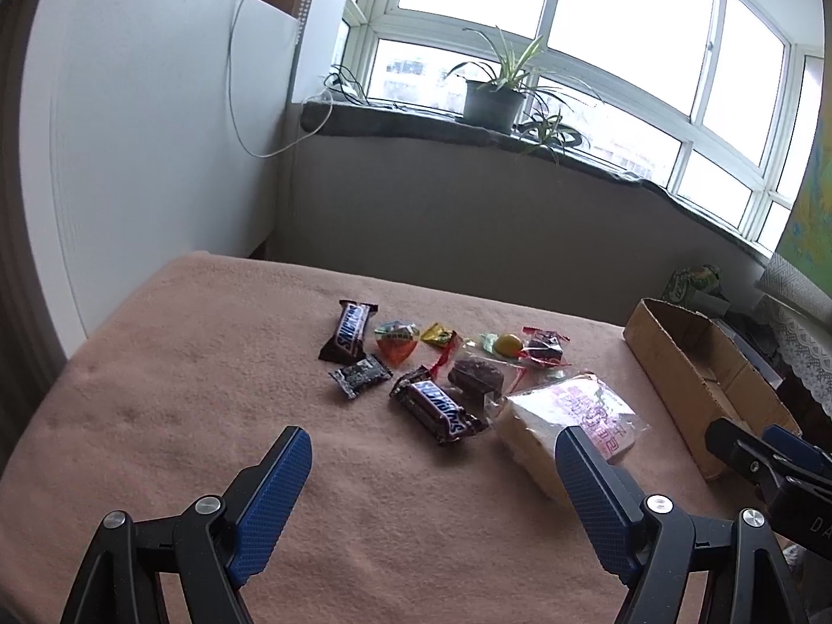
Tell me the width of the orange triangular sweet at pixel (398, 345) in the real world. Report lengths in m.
Best guess: 0.040 meters.
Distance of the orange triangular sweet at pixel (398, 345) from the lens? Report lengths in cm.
32.6 centimeters.
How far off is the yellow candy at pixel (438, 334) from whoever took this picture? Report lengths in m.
Roughly 0.364 meters from the viewpoint.
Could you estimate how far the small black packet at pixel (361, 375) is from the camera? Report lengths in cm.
Roughly 28.9 centimeters.
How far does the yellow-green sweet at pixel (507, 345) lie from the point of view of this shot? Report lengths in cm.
I'd say 36.5 centimeters.
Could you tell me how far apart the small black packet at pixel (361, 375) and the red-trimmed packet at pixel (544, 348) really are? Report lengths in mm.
About 178 millimeters.
